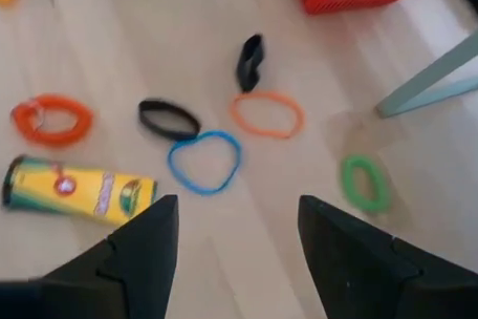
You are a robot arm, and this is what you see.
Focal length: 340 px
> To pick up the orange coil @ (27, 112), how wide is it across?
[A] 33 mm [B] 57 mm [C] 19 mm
B
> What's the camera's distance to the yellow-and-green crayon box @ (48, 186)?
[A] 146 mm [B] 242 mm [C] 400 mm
B
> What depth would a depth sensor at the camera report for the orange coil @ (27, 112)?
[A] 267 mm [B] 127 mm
A
